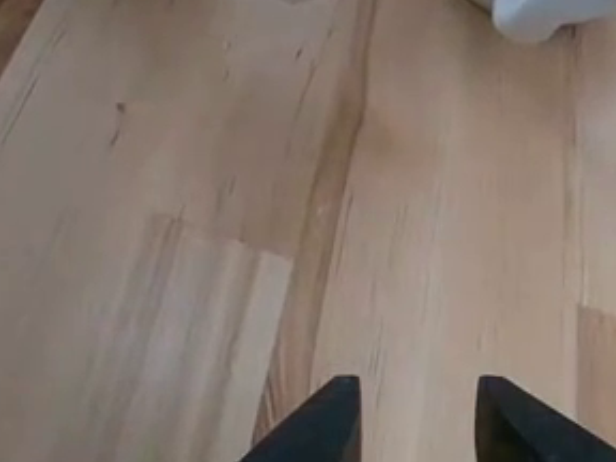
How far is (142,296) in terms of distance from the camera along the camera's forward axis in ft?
0.57

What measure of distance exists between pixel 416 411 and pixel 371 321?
0.090 ft

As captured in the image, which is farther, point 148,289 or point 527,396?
point 148,289

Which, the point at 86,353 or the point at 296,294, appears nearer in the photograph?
the point at 86,353

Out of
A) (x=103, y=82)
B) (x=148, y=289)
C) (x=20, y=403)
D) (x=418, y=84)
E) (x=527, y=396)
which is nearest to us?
(x=527, y=396)

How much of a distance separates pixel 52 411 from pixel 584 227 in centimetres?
17.7

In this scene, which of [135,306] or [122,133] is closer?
[135,306]

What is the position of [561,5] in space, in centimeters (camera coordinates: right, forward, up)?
(8.0, 21.8, 7.1)

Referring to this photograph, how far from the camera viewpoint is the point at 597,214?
239mm

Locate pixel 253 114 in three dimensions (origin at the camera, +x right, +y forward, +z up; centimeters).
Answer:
(-1.6, 21.2, 3.4)

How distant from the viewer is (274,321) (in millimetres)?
182

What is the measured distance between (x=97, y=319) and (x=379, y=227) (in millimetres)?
84

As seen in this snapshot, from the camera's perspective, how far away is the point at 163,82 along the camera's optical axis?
20.7cm

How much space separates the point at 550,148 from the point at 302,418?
0.19m

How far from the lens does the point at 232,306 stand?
0.591 feet

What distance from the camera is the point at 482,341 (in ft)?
0.66

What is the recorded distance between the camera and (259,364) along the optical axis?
175 millimetres

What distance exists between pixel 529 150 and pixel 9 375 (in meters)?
0.18

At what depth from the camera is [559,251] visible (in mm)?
226

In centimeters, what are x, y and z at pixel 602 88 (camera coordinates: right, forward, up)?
(11.8, 27.4, 5.7)

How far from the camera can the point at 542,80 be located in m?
0.26

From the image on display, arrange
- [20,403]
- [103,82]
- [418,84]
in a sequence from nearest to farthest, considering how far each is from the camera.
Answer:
[20,403], [103,82], [418,84]

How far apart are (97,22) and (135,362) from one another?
103 mm
